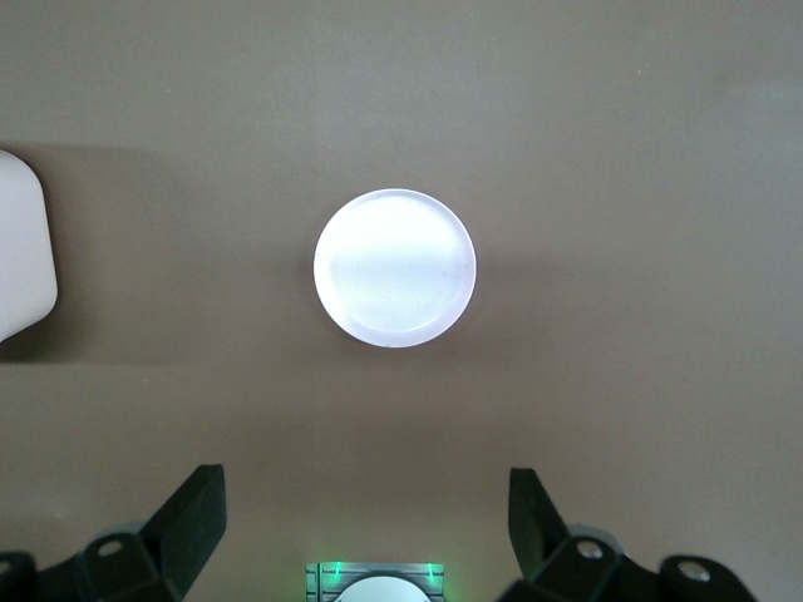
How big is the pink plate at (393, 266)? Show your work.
Physical span ≈ 18.5 cm
Edge pixels: (314, 269), (476, 269)
Apparent span = 476 - 314 = 162 px
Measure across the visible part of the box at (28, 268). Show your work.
Physical span ≈ 17.1 cm
Edge pixels: (28, 167), (28, 326)
Apparent span = 326 - 167 = 159 px
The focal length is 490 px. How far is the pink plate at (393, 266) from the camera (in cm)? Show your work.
Distance from the camera = focal length × physical span / apparent span = 490 × 18.5 / 162 = 56.0 cm
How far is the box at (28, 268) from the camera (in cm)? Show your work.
Distance from the camera = focal length × physical span / apparent span = 490 × 17.1 / 159 = 52.7 cm
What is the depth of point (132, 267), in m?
0.568
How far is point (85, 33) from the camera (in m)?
0.501
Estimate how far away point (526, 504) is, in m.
0.129
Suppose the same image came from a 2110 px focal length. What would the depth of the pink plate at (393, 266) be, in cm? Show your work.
Distance from the camera = focal length × physical span / apparent span = 2110 × 18.5 / 162 = 241.0 cm
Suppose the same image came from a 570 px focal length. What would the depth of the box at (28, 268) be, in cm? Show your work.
Distance from the camera = focal length × physical span / apparent span = 570 × 17.1 / 159 = 61.3 cm
